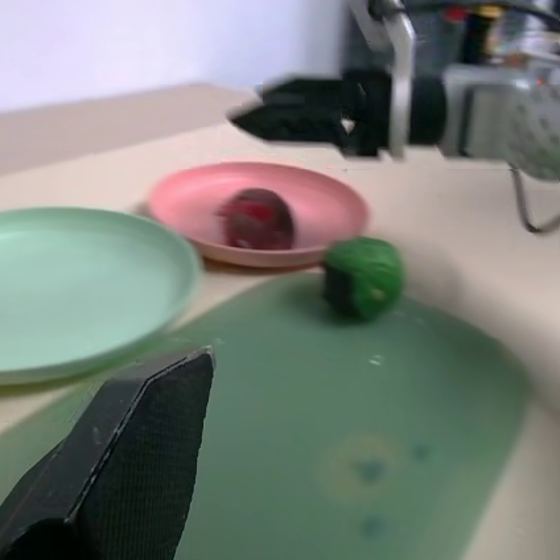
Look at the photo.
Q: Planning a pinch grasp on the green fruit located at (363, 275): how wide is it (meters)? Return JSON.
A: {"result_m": 0.052}
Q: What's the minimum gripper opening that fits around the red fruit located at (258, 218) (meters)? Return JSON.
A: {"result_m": 0.052}
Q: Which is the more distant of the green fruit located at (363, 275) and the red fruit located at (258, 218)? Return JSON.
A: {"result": "red fruit"}
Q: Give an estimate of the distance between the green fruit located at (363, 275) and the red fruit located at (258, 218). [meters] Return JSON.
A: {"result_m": 0.104}
